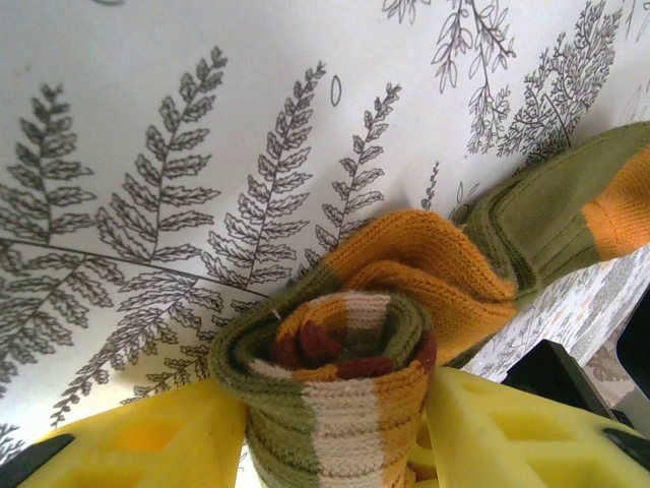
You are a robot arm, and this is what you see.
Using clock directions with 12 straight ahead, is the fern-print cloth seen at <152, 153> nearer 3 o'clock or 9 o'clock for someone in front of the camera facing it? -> 3 o'clock
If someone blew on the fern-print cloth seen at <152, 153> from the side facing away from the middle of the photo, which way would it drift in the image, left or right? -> right
